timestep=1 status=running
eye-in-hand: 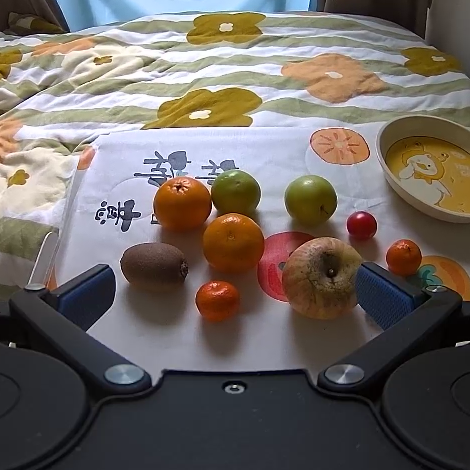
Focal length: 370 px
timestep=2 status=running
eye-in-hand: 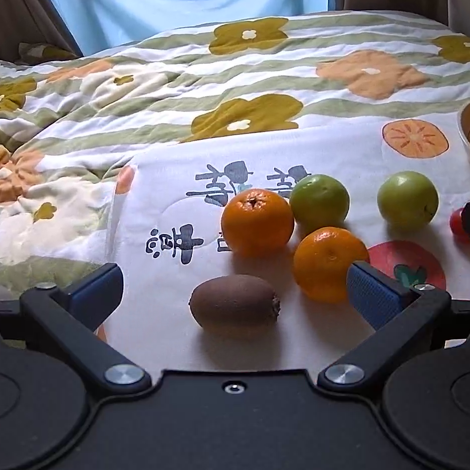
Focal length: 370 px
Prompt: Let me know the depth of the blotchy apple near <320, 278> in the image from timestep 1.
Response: It's 0.282 m away.

